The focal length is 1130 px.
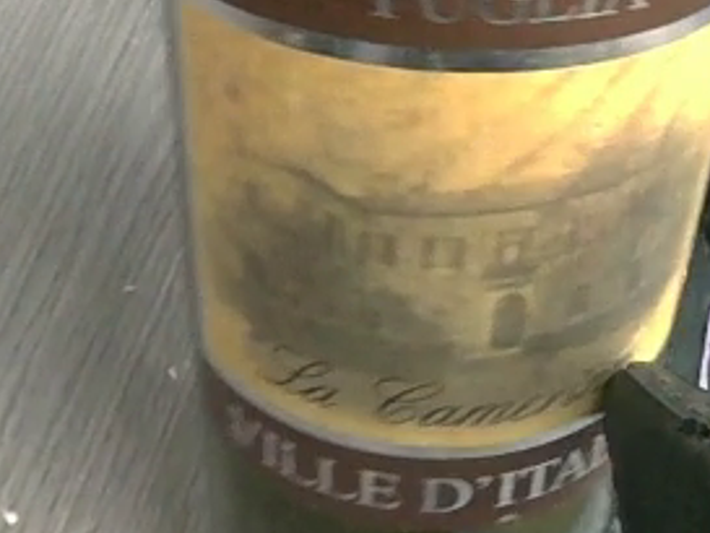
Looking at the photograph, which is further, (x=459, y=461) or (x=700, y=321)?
(x=700, y=321)

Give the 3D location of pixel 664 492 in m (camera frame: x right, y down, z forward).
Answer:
(0.035, 0.025, 0.129)

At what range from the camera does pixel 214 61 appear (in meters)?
0.13

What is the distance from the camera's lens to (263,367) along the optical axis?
0.15 meters

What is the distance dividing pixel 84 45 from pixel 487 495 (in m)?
0.19

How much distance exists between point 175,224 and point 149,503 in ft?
0.23

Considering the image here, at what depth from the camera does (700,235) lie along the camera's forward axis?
32.8cm

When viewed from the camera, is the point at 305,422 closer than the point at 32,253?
Yes

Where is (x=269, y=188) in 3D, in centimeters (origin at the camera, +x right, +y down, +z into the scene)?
(-1.0, -0.9, 13.2)

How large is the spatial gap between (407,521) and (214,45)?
0.07m

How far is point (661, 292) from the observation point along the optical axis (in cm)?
14.8

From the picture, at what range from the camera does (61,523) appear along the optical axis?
0.799 feet

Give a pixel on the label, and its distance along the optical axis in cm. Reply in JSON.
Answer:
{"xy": [459, 118], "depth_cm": 11.9}

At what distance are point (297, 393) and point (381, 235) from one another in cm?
3.0

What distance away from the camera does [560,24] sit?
11.4 cm

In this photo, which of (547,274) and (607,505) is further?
(607,505)

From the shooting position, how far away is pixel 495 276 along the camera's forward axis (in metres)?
0.13

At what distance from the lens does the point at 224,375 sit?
158 millimetres
